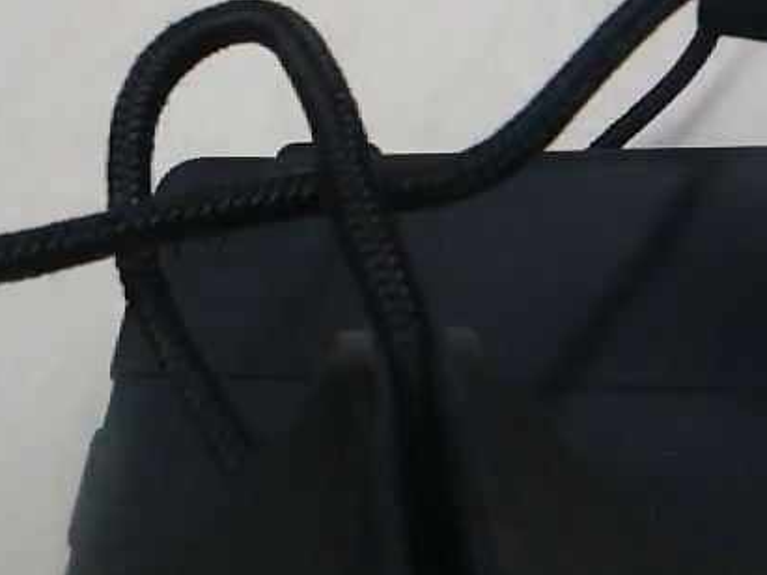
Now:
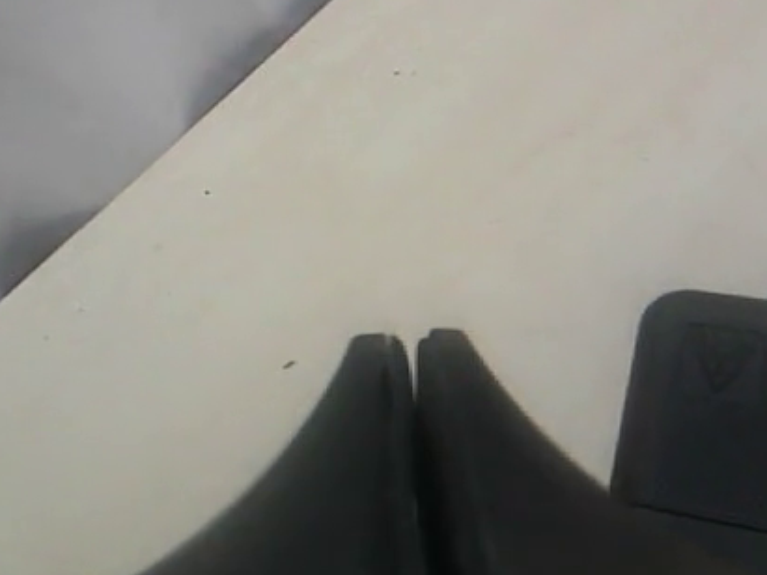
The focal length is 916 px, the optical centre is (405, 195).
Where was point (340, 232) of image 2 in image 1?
out of view
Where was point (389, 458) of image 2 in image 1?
on the gripper
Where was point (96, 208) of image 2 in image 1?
out of view
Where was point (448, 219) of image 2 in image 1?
[38, 120]
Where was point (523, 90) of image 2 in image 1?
out of view
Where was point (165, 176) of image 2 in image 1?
out of view
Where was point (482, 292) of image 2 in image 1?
[69, 191]
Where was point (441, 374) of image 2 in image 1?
on the gripper
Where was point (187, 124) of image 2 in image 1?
out of view
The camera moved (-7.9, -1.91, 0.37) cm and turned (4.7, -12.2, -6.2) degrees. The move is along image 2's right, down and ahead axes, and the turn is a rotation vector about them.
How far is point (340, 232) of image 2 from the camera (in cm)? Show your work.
In image 1: out of view, so can't triangulate
Depth by eye: about 39.4 cm
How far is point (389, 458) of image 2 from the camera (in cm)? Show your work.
In image 1: it moves with the camera, so can't triangulate
Depth by eye: about 8.5 cm
